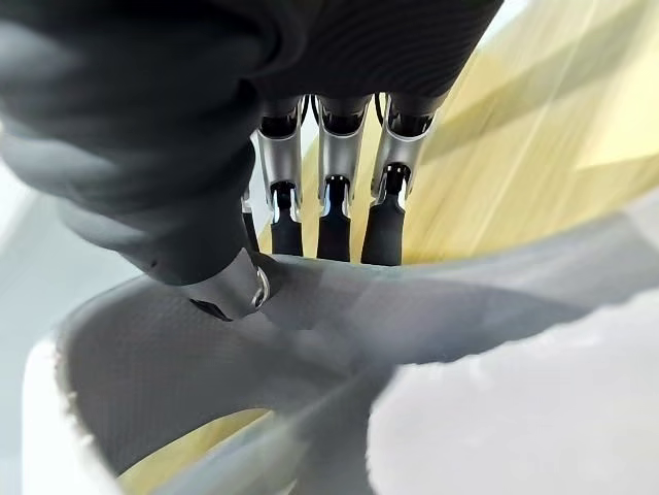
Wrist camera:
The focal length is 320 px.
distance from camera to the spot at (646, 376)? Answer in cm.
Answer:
11.6 centimeters.
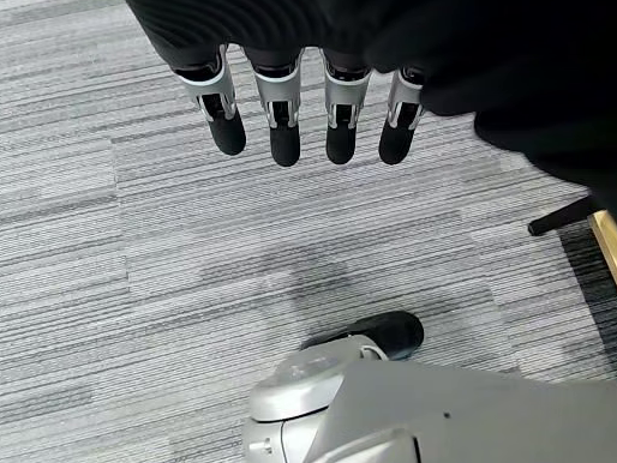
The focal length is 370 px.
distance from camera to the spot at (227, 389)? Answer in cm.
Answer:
52.4 centimeters.
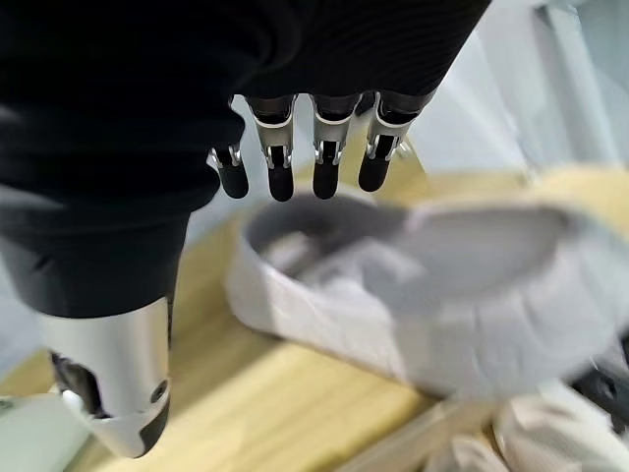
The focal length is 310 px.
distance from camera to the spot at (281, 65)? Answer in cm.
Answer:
6.6 centimeters.
